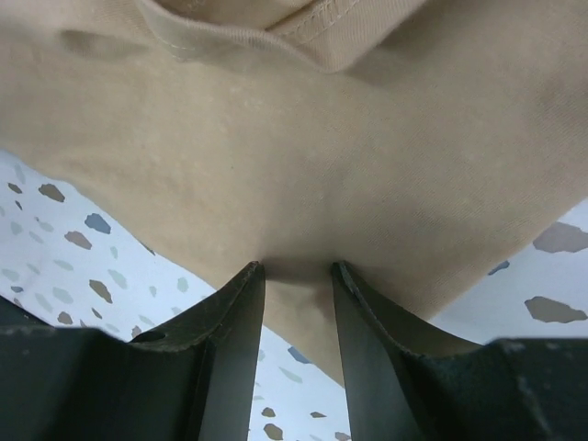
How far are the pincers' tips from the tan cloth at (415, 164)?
Estimated at 2.5 inches.
